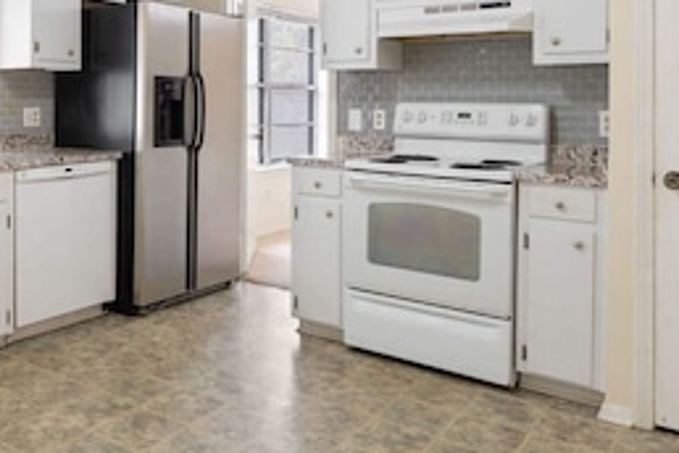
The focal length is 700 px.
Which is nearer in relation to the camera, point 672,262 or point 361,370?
point 672,262

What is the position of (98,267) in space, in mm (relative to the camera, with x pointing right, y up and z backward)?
(-1346, -222, -3785)

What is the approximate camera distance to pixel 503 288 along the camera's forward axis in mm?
3189

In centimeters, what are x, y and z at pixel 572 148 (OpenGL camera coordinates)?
(106, 40, -352)

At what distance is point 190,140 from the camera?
13.2 ft

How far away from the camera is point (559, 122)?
3.53 meters

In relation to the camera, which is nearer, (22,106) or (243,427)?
(243,427)

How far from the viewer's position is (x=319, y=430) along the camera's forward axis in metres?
2.76

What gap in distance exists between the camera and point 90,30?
12.5 ft

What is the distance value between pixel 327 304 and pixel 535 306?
1027 millimetres

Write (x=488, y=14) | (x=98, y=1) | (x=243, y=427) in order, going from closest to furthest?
(x=243, y=427) → (x=488, y=14) → (x=98, y=1)

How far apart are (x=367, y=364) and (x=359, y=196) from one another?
77 cm

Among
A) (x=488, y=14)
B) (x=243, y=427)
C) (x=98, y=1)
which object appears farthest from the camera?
(x=98, y=1)

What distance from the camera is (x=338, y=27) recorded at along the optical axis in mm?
3679

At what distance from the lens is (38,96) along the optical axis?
155 inches

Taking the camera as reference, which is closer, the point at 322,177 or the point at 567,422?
the point at 567,422

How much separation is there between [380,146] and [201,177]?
1.09 m

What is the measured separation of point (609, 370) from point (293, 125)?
3703mm

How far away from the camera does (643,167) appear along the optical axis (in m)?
2.83

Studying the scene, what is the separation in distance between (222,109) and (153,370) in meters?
1.75

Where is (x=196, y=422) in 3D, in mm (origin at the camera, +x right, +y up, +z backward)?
(-561, -717, -2731)

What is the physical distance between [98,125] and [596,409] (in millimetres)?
2785

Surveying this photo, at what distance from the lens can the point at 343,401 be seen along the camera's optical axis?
3024 mm
